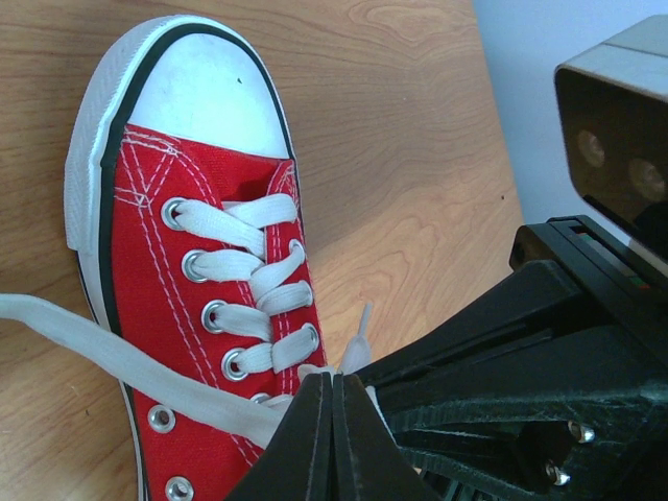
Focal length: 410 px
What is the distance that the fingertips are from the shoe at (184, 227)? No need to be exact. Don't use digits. Sixty-five millimetres.
